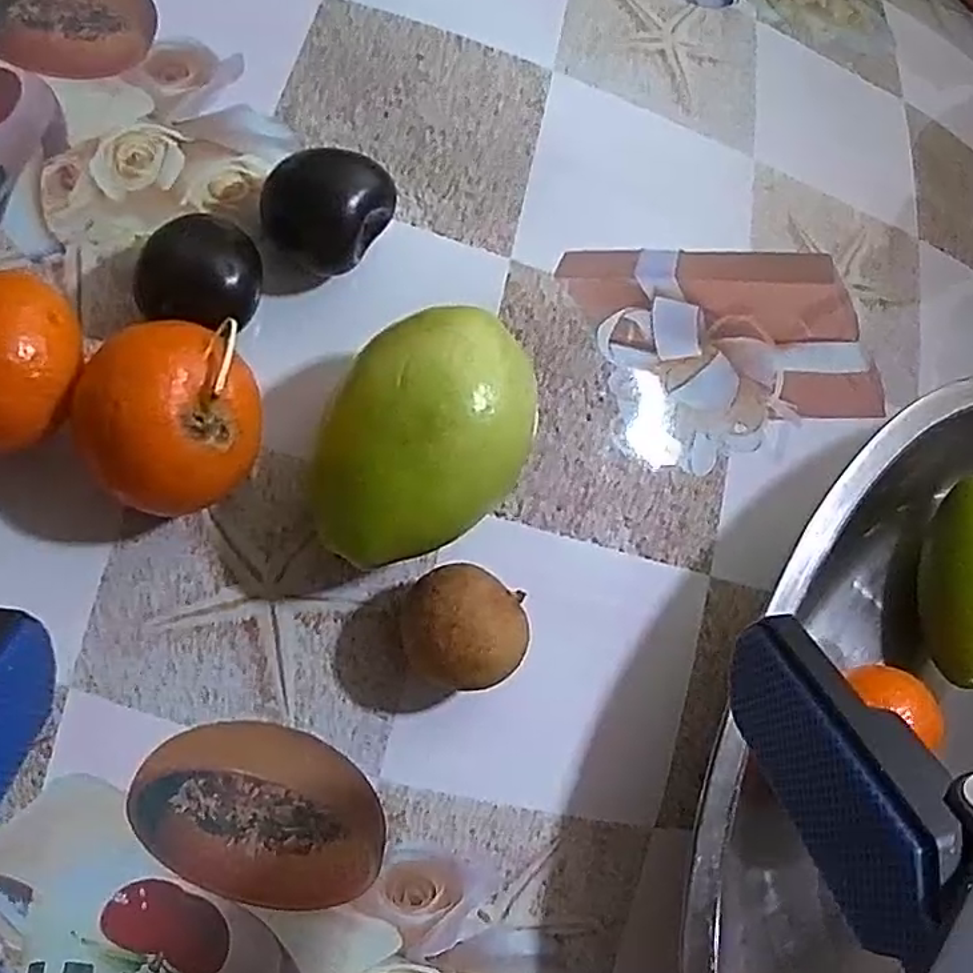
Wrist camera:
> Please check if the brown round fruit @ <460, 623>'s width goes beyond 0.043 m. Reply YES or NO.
NO
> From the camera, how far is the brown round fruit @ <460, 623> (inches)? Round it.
Maybe 6 in.
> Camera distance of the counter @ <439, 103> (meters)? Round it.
0.20 m from the camera.
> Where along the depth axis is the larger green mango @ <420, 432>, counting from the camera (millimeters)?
It's about 142 mm away.
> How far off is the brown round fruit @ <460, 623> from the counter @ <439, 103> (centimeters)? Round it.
It's about 13 cm.
